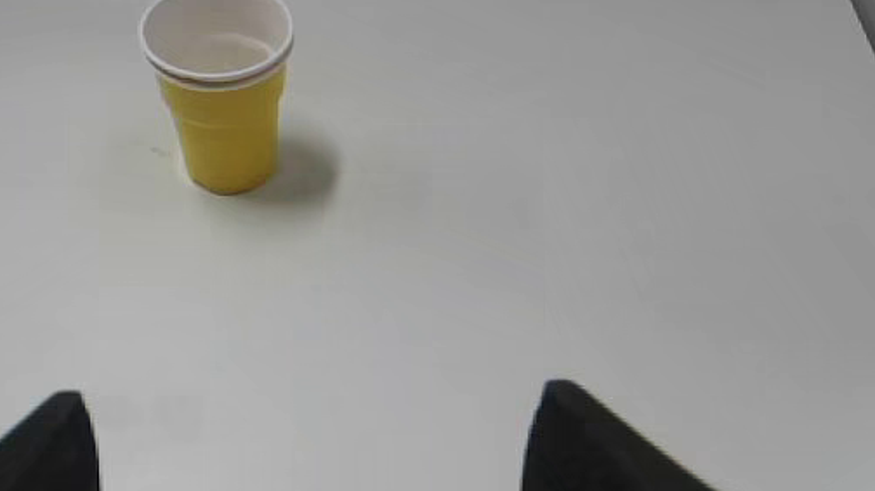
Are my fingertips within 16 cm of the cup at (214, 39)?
no

